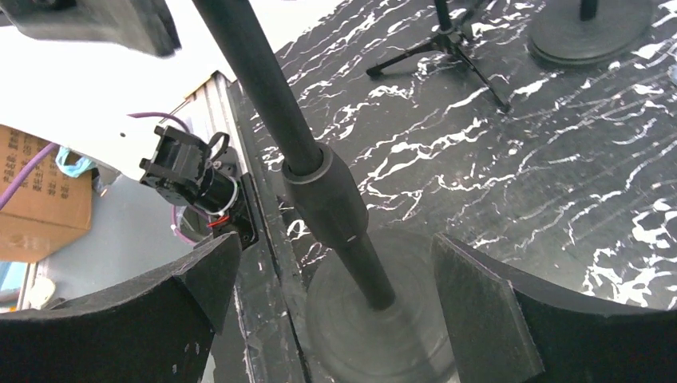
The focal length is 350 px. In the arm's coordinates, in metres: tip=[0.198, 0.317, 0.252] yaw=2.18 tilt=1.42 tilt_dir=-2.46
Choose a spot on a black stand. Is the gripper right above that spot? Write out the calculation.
Black stand: at (583, 29)
Going straight down, the gripper lands at: (334, 239)
Gap right in the picture: about 0.206 m
Gap up in the picture: about 0.283 m
Picture right, in the arm's axes = (cos(yaw), sin(yaw)) = (cos(2.18), sin(2.18)) = (-0.572, 0.820)
Picture up, in the arm's axes = (-sin(yaw), cos(yaw)) = (-0.820, -0.572)
Move = gap right * picture right + gap up * picture up = 0.206 * (-0.572, 0.820) + 0.283 * (-0.820, -0.572) = (-0.350, 0.007) m
Goal = tip + move = (0.198, 0.317) + (-0.350, 0.007) = (-0.152, 0.324) m
Distance to move = sqrt((-0.350)^2 + 0.007^2) = 0.350 m
Lined up (within 0.02 m)? 0.350 >= 0.02, so no
